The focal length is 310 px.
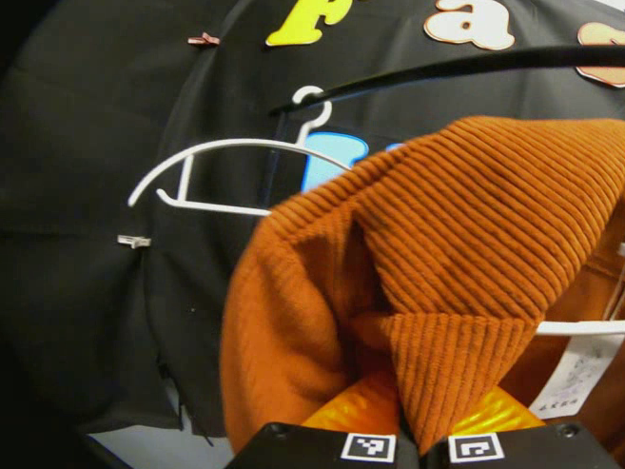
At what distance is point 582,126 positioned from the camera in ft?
0.250

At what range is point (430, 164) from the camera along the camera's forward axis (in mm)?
96

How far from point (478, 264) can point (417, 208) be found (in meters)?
0.029

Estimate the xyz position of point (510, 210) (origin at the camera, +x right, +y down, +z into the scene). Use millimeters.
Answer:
(58, -8, 77)

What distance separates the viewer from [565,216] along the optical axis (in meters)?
0.066

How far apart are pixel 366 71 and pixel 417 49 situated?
0.151 meters

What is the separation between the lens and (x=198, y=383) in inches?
40.91

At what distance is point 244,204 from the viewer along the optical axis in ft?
2.745

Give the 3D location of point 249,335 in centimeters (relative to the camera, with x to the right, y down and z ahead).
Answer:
(-2.9, 4.7, 12.2)

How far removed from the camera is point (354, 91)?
30.6 cm

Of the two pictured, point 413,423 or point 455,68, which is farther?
point 455,68

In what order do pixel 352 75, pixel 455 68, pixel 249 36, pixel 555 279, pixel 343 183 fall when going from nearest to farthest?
pixel 555 279
pixel 343 183
pixel 455 68
pixel 352 75
pixel 249 36

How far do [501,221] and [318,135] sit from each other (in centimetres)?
69.4

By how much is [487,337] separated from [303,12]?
3.640 feet

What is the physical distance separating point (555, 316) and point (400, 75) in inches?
9.95

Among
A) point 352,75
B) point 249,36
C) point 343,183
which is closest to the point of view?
point 343,183

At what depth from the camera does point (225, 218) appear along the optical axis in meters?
0.872

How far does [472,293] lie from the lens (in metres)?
0.077

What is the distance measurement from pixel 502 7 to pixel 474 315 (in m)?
0.993

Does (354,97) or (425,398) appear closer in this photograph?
(425,398)

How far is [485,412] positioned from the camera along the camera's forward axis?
71 mm

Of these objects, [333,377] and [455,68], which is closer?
[333,377]

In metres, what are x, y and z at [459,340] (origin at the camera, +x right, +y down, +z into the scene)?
(0.040, 0.036, 0.076)
